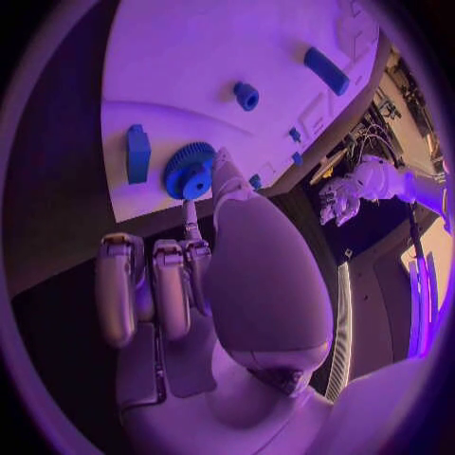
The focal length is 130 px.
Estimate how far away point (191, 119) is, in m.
0.08
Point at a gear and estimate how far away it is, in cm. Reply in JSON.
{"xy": [190, 171], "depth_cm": 10.5}
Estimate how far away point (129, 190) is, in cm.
9.5
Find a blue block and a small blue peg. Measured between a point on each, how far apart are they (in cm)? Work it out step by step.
Blue block: at (138, 154), depth: about 5.3 cm
Small blue peg: at (246, 95), depth: about 6.0 cm
Offset across the image: about 6.6 cm
Depth offset = 6.0 - 5.3 = 0.7 cm
Straight-line distance = sqrt(offset across the image^2 + depth offset^2) = sqrt(6.6^2 + 0.7^2) = 6.6 cm
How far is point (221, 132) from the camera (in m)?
0.11
